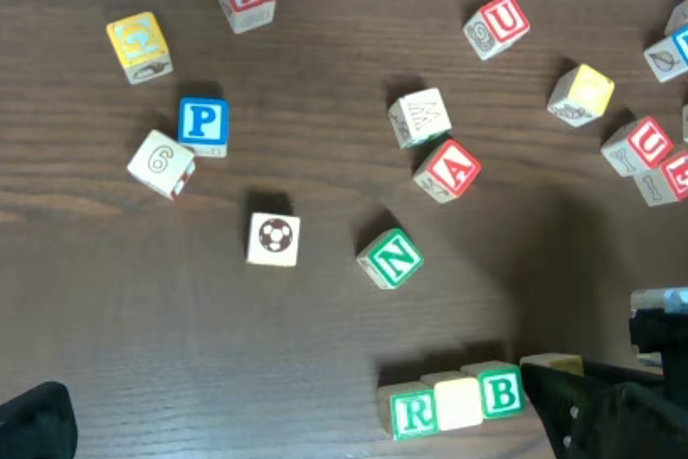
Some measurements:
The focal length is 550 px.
[request] Using the wrist camera's axes, express the position of the red-lettered cube at (451, 168) relative to the green-edged cube at (391, 258) as left/right, up/down and forward/back distances.
a: 42 mm right, 59 mm down, 14 mm forward b: 42 mm left, 59 mm down, 14 mm forward c: 42 mm left, 59 mm up, 14 mm forward d: 42 mm right, 59 mm up, 14 mm forward
[reply] d: 42 mm right, 59 mm up, 14 mm forward
[request] With an aperture of 60 mm, is the gripper too narrow for the green-edged cube at (391, 258)?
a: No b: Yes
[reply] a: No
[request] Compared with 50 mm, is the red-lettered cube at (451, 168) narrower?
a: No b: Yes
[reply] b: Yes
